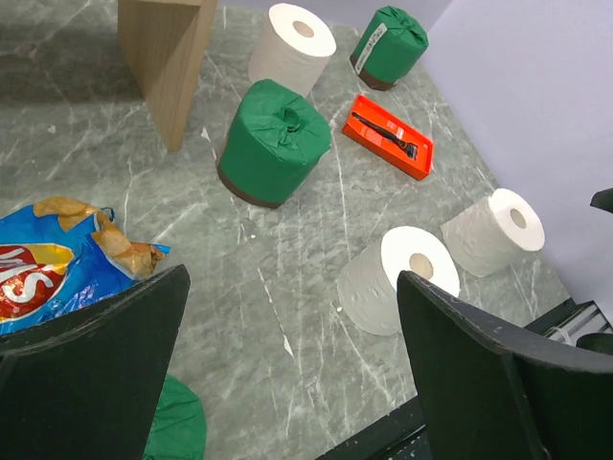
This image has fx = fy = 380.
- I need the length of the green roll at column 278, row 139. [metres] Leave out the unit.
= 0.146
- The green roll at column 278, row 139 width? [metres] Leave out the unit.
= 0.101
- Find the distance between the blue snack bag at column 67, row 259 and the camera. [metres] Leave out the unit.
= 0.288
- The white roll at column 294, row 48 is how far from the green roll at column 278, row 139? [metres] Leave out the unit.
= 0.201
